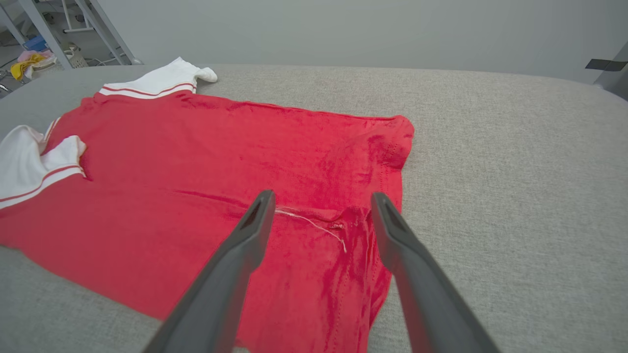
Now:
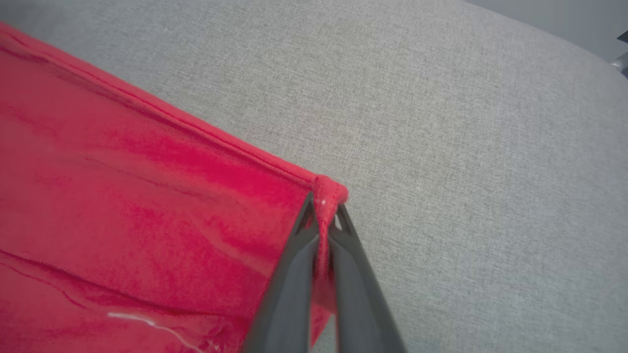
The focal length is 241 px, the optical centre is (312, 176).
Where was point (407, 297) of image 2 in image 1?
[494, 275]
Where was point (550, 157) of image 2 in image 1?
[566, 151]
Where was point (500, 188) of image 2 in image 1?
[535, 179]
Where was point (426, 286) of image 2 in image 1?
[506, 264]
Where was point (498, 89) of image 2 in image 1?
[501, 115]
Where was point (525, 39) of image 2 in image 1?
[508, 81]
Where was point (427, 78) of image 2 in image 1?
[444, 118]
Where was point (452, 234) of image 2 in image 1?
[511, 219]
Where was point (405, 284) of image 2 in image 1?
[488, 264]
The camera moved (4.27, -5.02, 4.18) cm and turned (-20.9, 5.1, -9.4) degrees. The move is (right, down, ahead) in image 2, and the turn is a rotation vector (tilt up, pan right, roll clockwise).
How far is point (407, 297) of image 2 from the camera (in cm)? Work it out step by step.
In image 1: (494, 275)
Lens distortion: small
Corrected for the turn = (494, 275) rotated by (20.9, -5.1, 9.4) degrees = (439, 202)
Disparity in y = 202 - 297 = -95 px
Pixels from centre = 202 - 176 = 26 px
Depth = (focal length × move down - pixels from centre × move ahead) / disparity = (241 × (-5.02) - 26 × 4.18) / (-95) = (-1209.82 - 108.68) / (-95) = -1318.5 / (-95) = 13.9 cm
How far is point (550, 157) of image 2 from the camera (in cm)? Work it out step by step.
In image 1: (566, 151)
Lens distortion: too large to triangulate
Estimated depth ≈ 17.8 cm
